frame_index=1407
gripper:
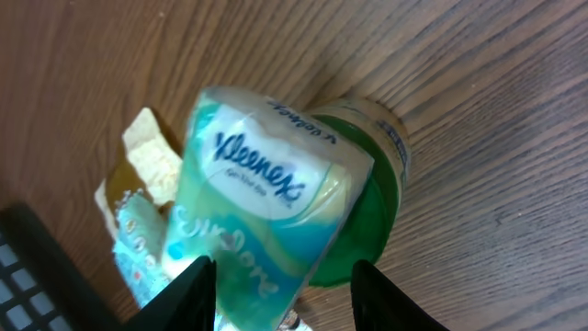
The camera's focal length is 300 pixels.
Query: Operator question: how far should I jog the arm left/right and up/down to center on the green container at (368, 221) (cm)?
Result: right by 2.6 and up by 1.2
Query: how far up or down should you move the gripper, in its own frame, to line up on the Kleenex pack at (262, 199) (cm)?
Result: up by 2.9
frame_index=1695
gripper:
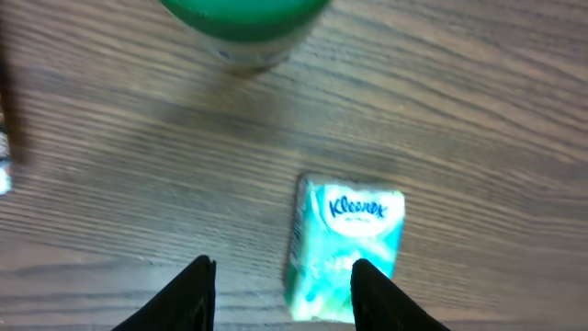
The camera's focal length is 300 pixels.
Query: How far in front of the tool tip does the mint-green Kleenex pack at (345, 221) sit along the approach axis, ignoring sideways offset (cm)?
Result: 4.6
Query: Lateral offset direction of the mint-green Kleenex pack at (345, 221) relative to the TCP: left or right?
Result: right
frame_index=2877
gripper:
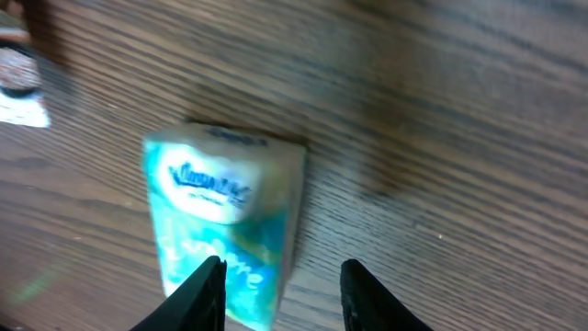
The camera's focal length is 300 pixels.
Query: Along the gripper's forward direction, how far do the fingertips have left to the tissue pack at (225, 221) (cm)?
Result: 1.0
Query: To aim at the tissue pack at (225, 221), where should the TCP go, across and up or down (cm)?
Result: left by 2.2 and up by 1.3
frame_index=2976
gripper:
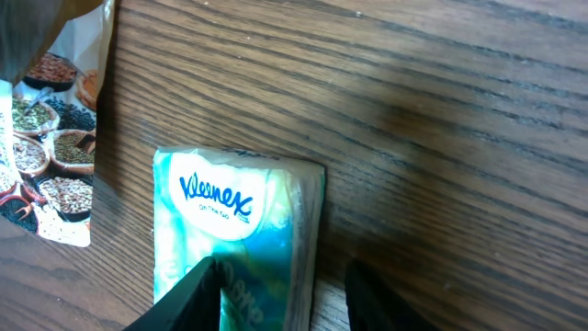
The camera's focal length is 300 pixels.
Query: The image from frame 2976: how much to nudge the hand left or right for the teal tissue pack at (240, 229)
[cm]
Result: left by 1.5
